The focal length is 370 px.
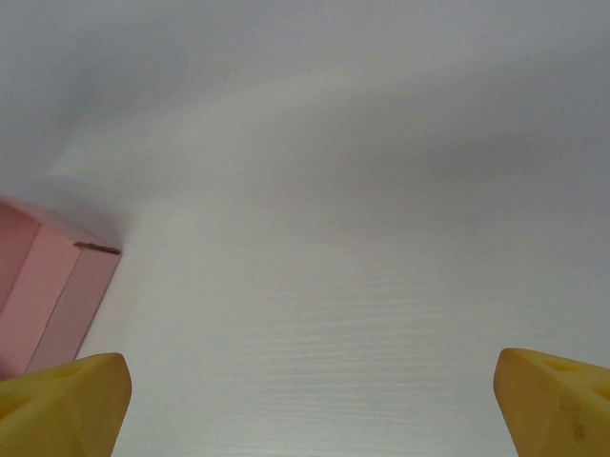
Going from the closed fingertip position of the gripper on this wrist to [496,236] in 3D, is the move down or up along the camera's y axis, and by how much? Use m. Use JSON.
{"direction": "up", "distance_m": 0.031}

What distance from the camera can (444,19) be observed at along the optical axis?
23.0 centimetres

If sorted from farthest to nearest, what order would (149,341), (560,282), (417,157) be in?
(149,341), (417,157), (560,282)

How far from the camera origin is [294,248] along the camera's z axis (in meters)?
0.235

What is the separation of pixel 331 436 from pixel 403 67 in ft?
0.738

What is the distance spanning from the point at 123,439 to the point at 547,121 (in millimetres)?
329

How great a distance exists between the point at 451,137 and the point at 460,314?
0.101 metres

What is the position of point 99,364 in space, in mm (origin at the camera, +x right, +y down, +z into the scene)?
(-47, 31, 83)

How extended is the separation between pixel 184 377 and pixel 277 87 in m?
0.207

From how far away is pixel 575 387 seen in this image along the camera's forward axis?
0.070 meters

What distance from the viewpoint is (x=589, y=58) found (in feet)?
0.654

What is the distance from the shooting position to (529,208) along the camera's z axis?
0.643ft

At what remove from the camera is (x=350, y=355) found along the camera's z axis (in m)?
0.212

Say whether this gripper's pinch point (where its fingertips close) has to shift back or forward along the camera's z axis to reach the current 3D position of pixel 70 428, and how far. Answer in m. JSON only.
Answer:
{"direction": "back", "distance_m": 0.021}

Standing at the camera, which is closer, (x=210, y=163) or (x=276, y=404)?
(x=276, y=404)

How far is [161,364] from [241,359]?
0.200 feet

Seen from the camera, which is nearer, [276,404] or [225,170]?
[276,404]

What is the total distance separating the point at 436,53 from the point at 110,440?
246 mm

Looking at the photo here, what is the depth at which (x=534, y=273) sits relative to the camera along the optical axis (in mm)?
190

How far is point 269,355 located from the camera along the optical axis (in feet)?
0.747

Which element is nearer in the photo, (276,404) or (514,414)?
(514,414)

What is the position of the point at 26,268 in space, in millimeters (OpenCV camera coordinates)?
(-236, 35, 309)

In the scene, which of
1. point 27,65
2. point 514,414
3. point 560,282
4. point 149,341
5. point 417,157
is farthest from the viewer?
point 27,65

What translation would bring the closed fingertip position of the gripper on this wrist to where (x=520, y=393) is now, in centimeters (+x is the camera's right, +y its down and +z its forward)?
(4.8, 0.2, -1.0)

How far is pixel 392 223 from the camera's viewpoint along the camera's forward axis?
0.715 feet

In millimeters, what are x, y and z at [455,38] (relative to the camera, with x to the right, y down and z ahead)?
(90, -116, 225)

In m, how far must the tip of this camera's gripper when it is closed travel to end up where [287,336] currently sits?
0.136
